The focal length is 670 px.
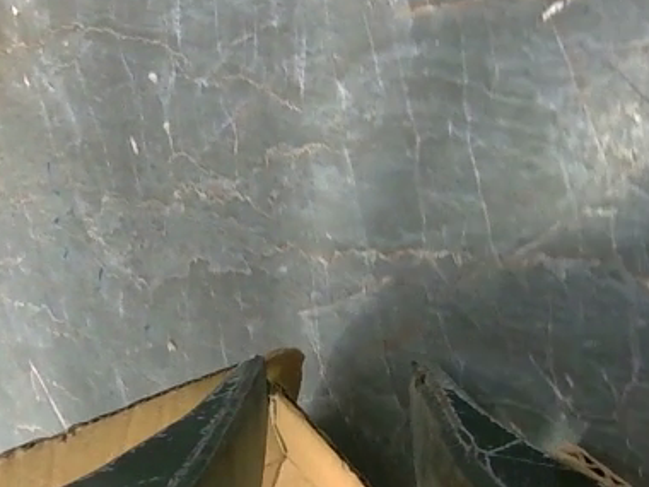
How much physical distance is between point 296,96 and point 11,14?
0.149m

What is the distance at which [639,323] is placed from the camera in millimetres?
113

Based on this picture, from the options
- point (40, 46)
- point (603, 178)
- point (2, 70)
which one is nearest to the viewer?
point (603, 178)

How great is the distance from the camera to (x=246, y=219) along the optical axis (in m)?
0.183

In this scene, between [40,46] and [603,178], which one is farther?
[40,46]

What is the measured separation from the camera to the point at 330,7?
0.144 m

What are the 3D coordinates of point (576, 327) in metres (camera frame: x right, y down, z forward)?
(0.047, 0.016, 0.122)

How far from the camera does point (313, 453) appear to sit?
0.546 ft

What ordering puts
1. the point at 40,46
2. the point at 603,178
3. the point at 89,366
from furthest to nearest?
the point at 89,366 → the point at 40,46 → the point at 603,178

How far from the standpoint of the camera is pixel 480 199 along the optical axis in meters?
0.129

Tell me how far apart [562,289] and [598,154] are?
2.6 centimetres

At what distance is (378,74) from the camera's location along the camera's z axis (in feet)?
0.457

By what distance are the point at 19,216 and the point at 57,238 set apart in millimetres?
35

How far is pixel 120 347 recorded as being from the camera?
263 millimetres

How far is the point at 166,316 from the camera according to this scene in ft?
0.754

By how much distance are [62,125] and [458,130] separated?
169mm

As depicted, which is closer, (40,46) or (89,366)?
(40,46)

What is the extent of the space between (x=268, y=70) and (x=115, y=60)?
71mm

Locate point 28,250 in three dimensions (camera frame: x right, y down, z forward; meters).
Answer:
(-0.133, 0.003, 0.304)

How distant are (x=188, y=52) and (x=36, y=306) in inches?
7.26

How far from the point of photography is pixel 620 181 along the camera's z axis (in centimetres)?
11.0

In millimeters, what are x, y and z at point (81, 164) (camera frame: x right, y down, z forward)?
(-87, -28, 244)

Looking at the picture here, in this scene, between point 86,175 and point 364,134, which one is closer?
point 364,134
